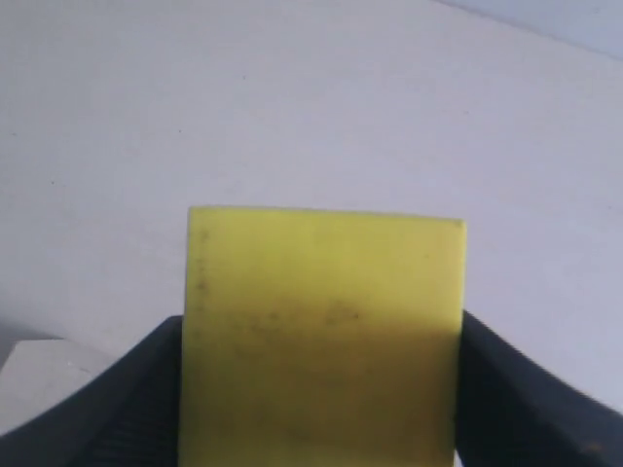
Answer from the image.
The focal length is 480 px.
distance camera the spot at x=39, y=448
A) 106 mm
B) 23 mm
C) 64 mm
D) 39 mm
C
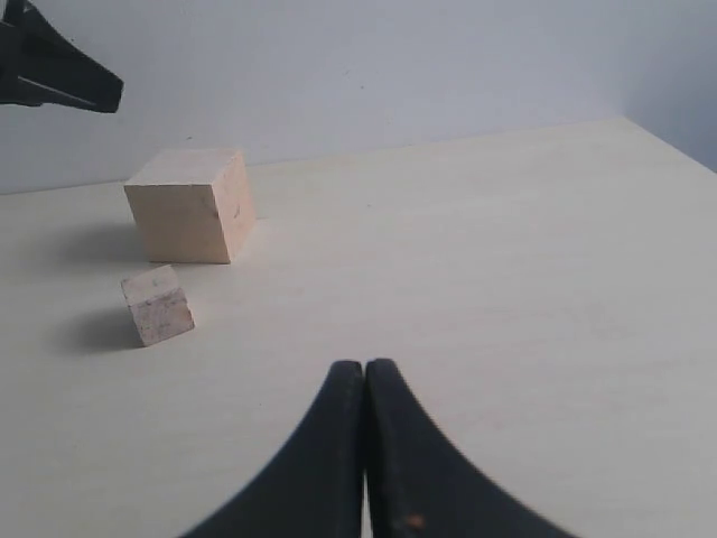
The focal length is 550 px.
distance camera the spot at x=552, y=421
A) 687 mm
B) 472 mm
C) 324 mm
C
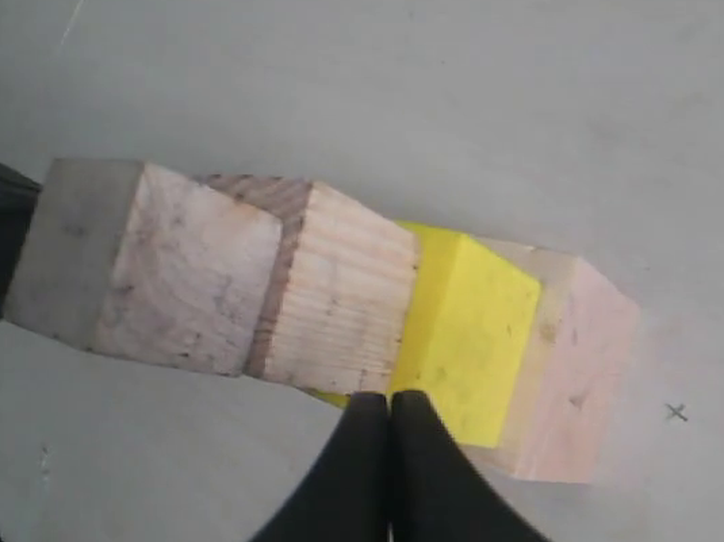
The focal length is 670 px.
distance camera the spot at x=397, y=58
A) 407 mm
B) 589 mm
A
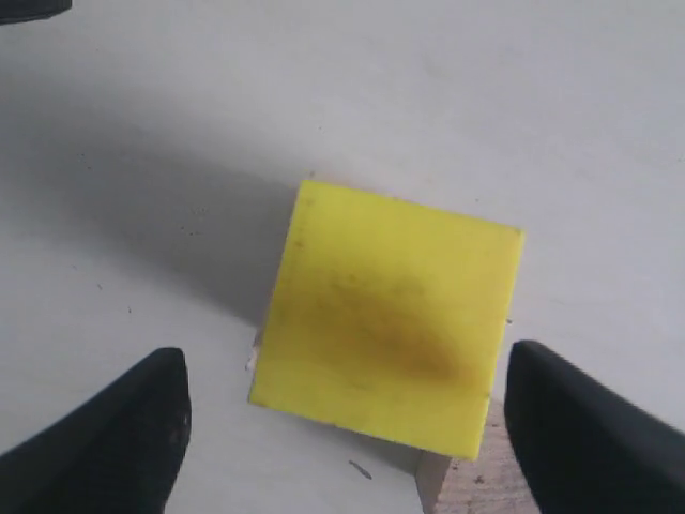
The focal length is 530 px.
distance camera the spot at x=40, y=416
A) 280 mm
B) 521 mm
A
